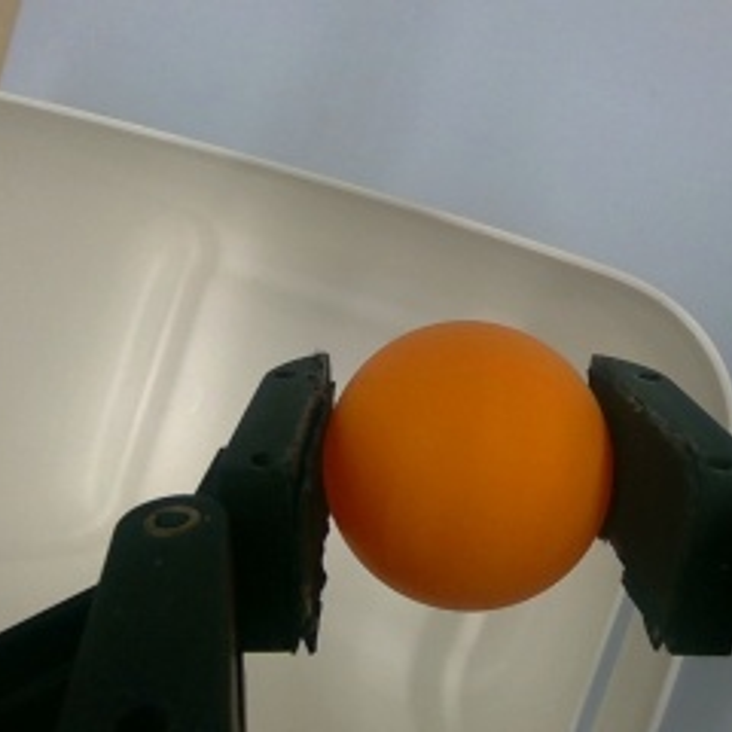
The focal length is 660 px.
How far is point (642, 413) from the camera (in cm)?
8.5
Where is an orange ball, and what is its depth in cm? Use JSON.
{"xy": [468, 462], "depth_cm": 7.9}
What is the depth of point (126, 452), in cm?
32.9
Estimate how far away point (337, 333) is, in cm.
30.9
